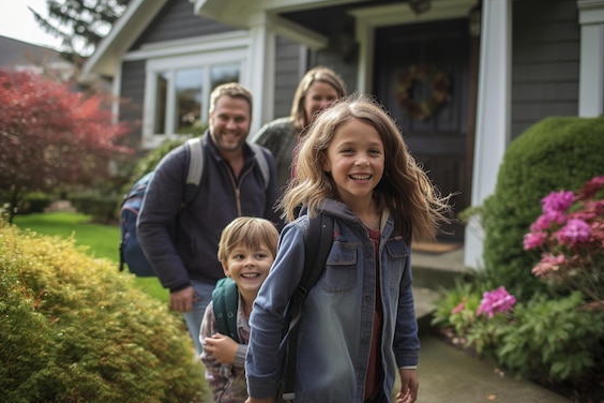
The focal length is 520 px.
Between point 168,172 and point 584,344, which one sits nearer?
point 168,172

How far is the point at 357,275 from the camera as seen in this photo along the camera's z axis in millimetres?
1579

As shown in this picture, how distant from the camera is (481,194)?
486cm

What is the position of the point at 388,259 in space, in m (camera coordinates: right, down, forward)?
(0.28, 0.19, 1.67)

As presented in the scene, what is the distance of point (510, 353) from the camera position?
134 inches

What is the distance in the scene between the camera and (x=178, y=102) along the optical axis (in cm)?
996

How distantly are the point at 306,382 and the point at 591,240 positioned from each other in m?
2.24

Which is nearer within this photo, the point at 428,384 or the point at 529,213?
the point at 428,384

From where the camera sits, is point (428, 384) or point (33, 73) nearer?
point (428, 384)

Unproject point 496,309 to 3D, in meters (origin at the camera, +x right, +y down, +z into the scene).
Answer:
(1.35, 0.75, 3.59)

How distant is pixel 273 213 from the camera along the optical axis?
2831mm

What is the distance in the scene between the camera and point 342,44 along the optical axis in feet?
22.5

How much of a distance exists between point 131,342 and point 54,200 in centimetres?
392

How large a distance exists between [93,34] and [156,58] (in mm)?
11028

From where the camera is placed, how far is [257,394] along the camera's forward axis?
1552 millimetres

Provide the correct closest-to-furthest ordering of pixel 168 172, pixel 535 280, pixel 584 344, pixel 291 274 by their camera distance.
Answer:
1. pixel 291 274
2. pixel 168 172
3. pixel 584 344
4. pixel 535 280

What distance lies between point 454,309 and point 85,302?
268 cm

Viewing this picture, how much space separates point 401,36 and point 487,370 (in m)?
4.79

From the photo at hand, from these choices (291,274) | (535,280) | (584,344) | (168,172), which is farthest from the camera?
(535,280)

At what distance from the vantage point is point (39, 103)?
4.29m

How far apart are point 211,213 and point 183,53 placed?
795 centimetres

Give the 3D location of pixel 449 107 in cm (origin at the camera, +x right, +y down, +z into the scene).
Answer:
(191, -122, 666)

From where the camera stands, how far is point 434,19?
21.6 feet
